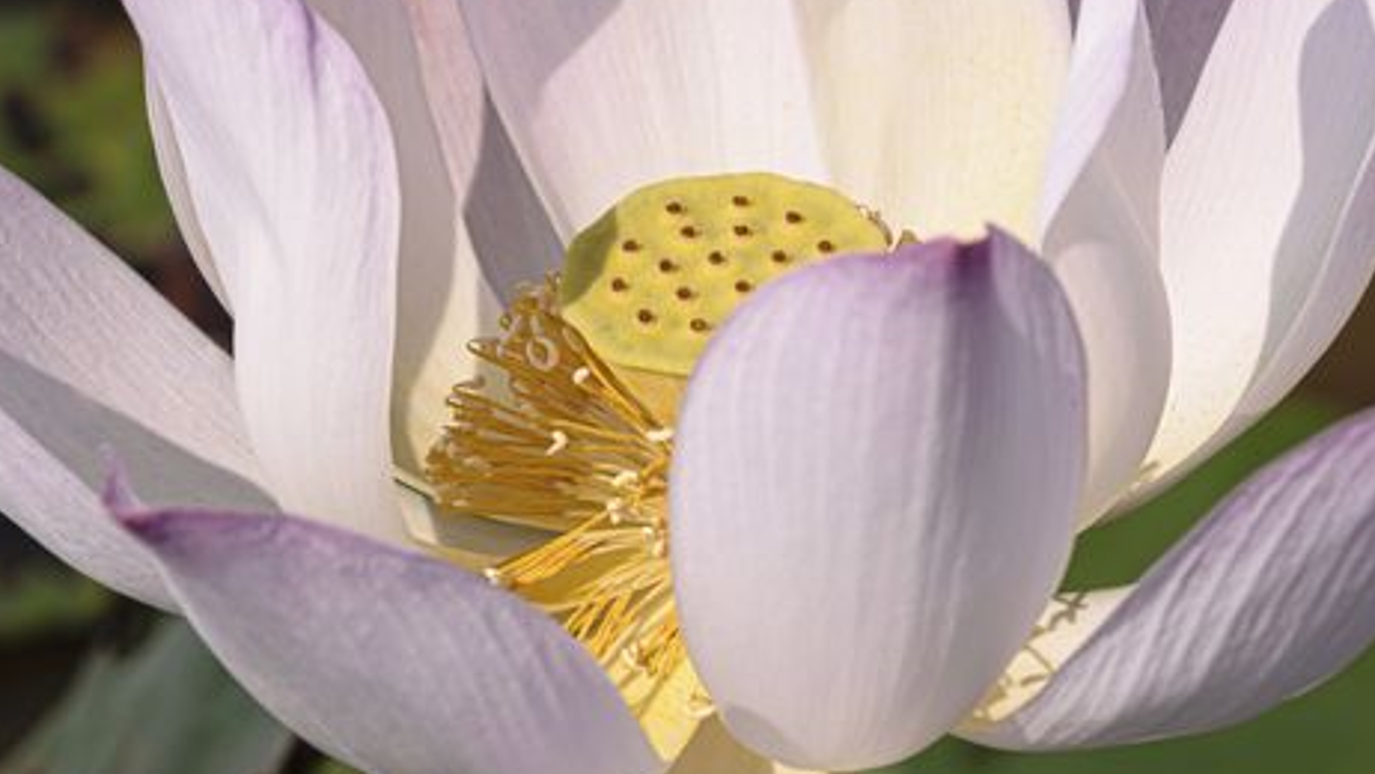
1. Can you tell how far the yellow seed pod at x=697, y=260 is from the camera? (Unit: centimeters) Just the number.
44
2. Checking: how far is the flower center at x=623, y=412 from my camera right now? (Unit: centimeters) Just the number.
44
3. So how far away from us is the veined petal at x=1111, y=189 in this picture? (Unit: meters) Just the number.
0.39
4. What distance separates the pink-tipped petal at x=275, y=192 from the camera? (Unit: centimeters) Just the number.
39
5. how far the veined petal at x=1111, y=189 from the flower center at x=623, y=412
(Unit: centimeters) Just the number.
8
